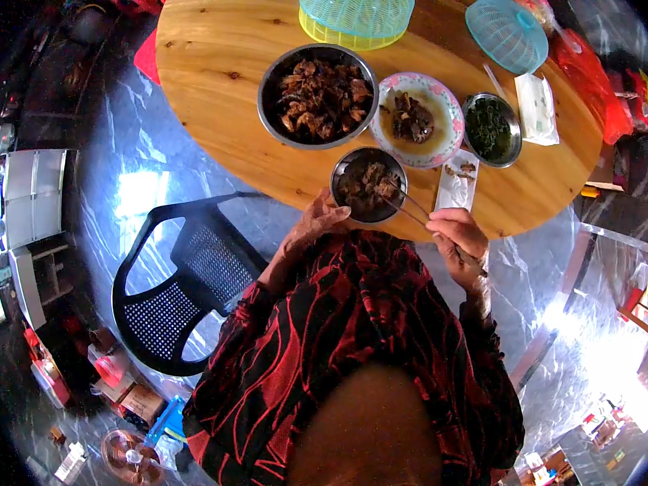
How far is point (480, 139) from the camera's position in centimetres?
42.4

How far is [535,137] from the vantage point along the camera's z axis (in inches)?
14.78

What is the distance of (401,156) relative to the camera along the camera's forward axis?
0.444m

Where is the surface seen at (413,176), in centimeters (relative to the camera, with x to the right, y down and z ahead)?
(17.8, -13.4, 46.4)

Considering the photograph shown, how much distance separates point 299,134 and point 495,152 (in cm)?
42.3

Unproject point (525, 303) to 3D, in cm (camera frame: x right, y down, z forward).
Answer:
(138.7, 42.1, 127.4)

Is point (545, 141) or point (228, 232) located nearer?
point (545, 141)

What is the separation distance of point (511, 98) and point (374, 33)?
0.360m

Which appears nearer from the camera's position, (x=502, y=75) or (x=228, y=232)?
(x=502, y=75)

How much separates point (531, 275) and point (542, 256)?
157 mm

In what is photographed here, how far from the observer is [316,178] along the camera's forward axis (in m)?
0.485

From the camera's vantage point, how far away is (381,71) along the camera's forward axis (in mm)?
443

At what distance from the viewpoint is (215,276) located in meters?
0.969

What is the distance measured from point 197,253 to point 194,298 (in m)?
0.226

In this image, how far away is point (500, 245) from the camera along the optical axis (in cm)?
117.3

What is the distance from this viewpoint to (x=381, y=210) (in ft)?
1.479

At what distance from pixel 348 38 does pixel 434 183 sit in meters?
0.350

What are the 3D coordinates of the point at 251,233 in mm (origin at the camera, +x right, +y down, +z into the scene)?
(-388, -51, 1308)

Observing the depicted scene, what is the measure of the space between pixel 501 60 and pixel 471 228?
50.7cm

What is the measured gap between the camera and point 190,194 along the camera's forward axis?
1.310m
